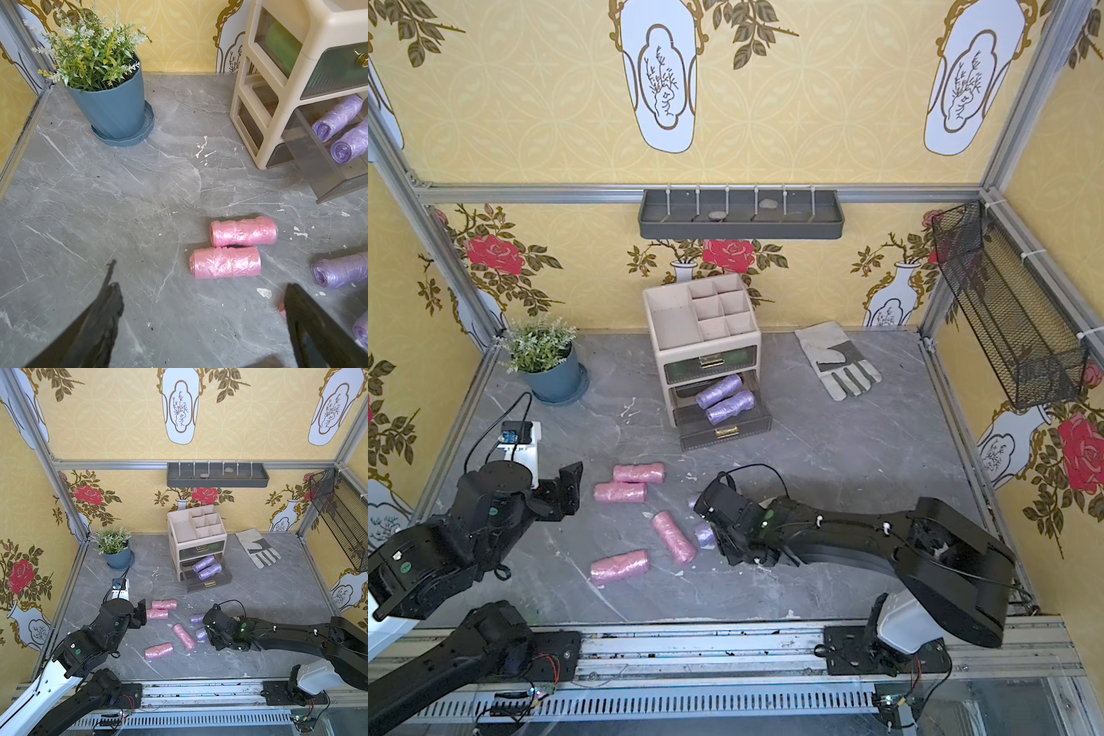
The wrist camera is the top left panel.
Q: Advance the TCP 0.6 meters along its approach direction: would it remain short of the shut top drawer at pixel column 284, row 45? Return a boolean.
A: false
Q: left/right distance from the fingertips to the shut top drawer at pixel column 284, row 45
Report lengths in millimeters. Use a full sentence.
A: The side offset from the fingertips to the shut top drawer at pixel column 284, row 45 works out to 113 millimeters to the right.
